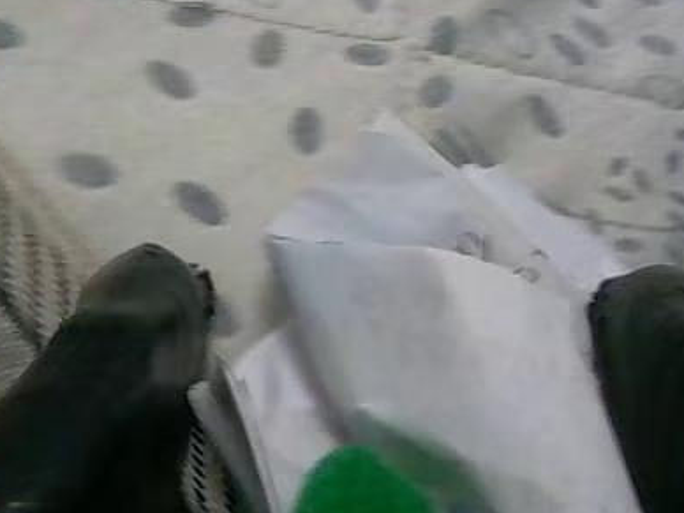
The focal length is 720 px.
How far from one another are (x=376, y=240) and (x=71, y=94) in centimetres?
5.0

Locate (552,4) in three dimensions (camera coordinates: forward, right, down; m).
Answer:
(0.142, 0.042, -0.050)

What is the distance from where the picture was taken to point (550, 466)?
0.07 meters

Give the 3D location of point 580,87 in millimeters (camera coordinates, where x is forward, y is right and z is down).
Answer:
(135, 45, -32)

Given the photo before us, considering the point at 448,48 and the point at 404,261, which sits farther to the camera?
the point at 448,48

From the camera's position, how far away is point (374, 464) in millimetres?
73

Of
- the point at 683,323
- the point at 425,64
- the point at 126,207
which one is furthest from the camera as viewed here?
the point at 425,64

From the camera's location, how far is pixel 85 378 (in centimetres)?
6.7

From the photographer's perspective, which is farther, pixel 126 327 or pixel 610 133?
pixel 610 133

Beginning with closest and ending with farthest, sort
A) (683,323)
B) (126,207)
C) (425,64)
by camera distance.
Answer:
1. (683,323)
2. (126,207)
3. (425,64)

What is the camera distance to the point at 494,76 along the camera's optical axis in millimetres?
129

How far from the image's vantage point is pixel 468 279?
0.09m

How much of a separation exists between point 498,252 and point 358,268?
24 millimetres

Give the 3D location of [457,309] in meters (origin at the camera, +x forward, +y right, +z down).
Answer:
(0.081, 0.013, 0.006)

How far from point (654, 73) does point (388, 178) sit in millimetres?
70

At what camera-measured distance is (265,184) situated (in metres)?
0.11

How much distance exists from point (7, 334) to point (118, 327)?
0.078 feet

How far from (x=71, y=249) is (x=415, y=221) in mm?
47

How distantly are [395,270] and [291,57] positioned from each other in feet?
0.16

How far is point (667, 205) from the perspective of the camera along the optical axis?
5.05 inches

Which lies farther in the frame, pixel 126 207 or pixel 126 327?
pixel 126 207

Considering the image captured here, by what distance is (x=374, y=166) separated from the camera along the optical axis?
10.9 centimetres

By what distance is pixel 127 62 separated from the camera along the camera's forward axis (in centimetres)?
11.1
